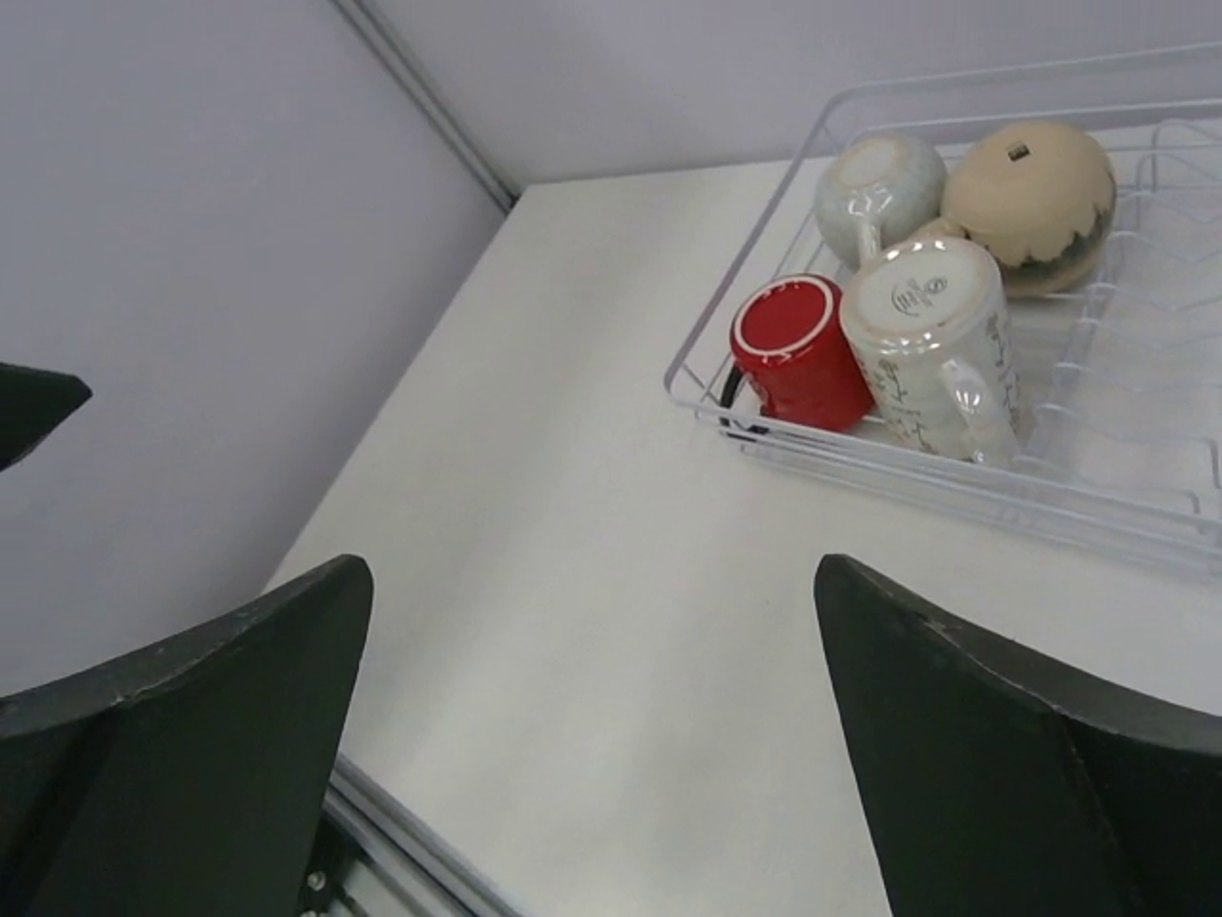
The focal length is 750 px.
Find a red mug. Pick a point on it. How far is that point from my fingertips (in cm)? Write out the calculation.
Where the fingertips would meet: pixel (592, 567), depth ≈ 14.9 cm
Red mug: pixel (791, 352), depth ≈ 48.5 cm
Ahead = object depth - fingertip depth = 48.5 - 14.9 = 33.6 cm
Right of the fingertips ≈ 12.1 cm
Down from the fingertips ≈ -9.3 cm
Total distance = √(ahead² + right² + down²) = √(33.6² + 12.1² + (-9.3)²) = 36.9 cm
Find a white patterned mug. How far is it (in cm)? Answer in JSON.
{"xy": [923, 310], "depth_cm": 40.9}
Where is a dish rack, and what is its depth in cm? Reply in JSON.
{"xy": [1117, 467], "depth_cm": 44.7}
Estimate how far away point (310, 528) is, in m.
0.87
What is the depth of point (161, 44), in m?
0.73
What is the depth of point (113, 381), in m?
0.76
